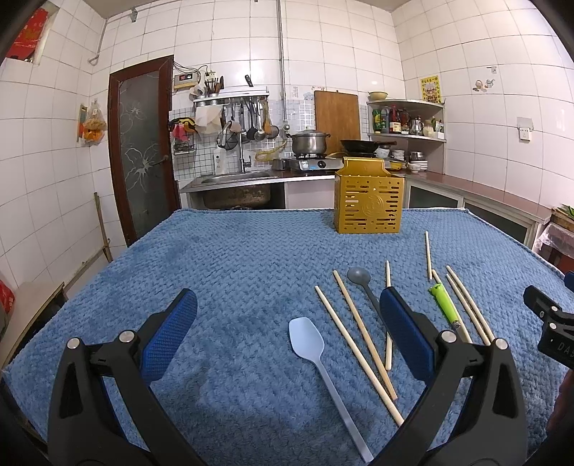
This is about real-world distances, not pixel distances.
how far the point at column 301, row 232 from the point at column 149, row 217 approx. 175.0 centimeters
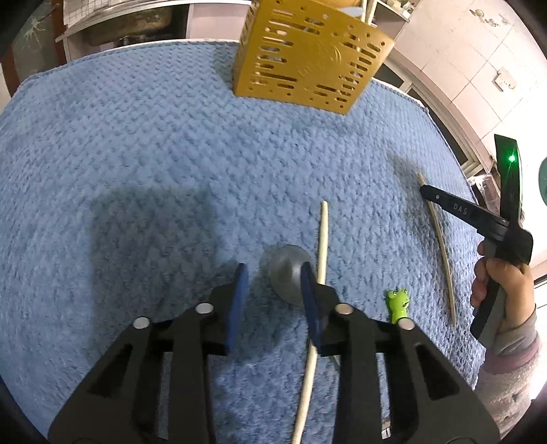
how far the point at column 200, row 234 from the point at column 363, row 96 approx. 34.5 centimeters
